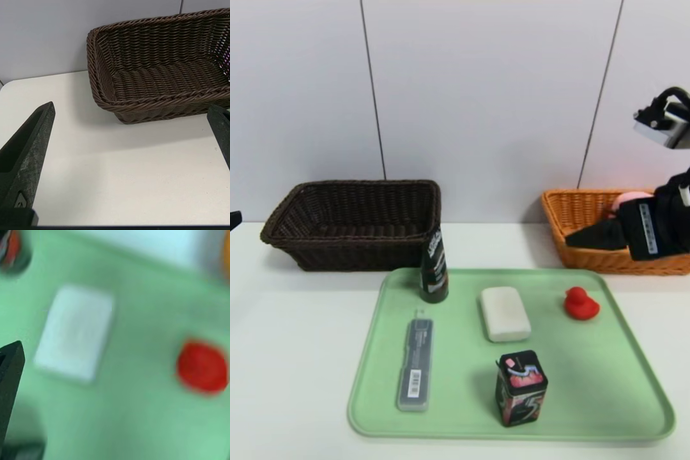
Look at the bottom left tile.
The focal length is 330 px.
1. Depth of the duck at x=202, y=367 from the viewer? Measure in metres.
0.278 metres
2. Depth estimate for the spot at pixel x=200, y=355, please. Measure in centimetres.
27.8 centimetres
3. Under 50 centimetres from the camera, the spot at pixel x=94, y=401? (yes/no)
yes
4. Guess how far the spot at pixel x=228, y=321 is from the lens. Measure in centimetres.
31.8 centimetres
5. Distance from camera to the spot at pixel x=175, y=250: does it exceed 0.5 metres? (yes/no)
no
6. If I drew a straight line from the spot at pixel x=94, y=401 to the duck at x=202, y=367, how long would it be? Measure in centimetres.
10.7 centimetres
